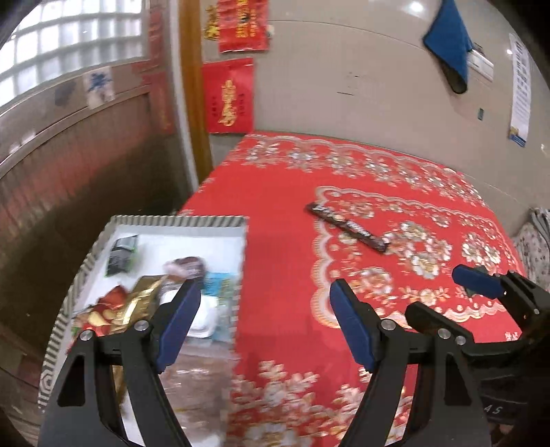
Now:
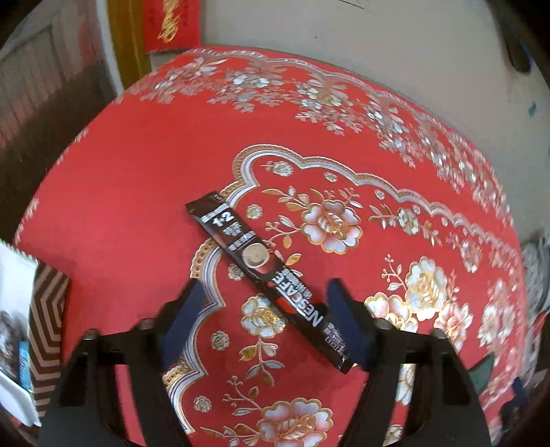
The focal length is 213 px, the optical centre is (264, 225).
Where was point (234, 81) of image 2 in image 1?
[293, 156]
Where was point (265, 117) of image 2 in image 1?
[318, 174]
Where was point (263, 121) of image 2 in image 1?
[318, 177]
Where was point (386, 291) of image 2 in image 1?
[391, 231]
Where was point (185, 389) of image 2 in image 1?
[324, 268]
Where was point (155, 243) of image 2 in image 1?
[294, 220]
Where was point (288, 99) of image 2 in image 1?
[325, 165]
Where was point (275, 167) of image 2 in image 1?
[332, 194]
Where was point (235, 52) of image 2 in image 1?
[280, 137]
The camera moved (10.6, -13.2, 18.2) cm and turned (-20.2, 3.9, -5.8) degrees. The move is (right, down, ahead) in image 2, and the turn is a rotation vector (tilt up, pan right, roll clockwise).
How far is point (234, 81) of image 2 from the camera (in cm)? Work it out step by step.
Same point in image 1: (293, 156)
Lens distortion: too large to triangulate
Depth by eye ≈ 24.2 cm
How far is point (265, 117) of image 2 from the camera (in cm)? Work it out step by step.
Same point in image 1: (318, 174)
Lens distortion: too large to triangulate
Depth by eye ≈ 20.5 cm
